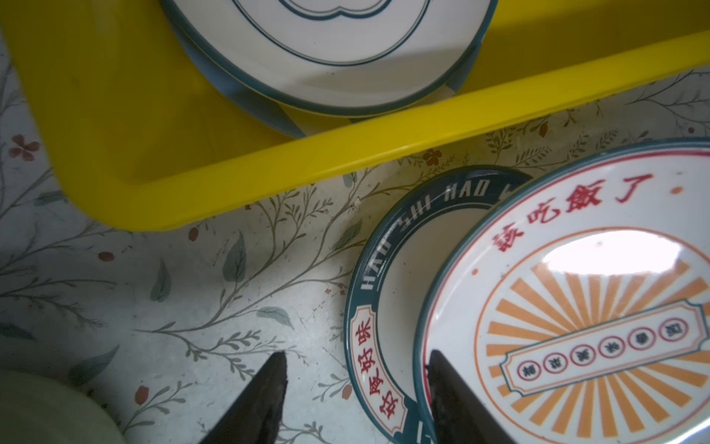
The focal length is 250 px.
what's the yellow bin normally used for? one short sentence It's used for holding or carrying things.
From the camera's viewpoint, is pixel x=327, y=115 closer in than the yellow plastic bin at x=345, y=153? no
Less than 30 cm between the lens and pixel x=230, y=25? yes
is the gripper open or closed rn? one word Open
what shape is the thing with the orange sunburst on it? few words round, maybe slightly oval
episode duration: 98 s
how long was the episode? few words 98 seconds
